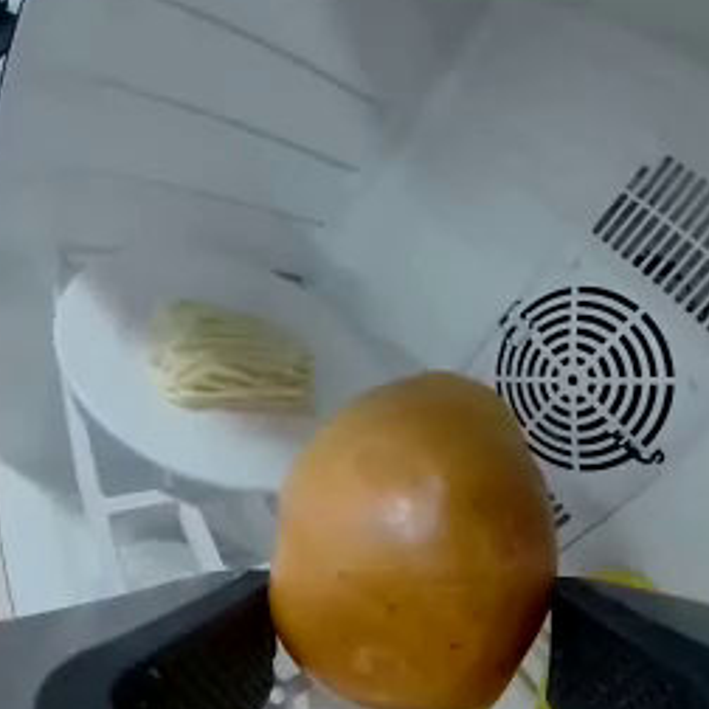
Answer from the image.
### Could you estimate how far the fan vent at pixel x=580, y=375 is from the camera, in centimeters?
17.1

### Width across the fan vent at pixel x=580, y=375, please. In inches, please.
3.1

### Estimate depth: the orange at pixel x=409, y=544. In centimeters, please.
7.3

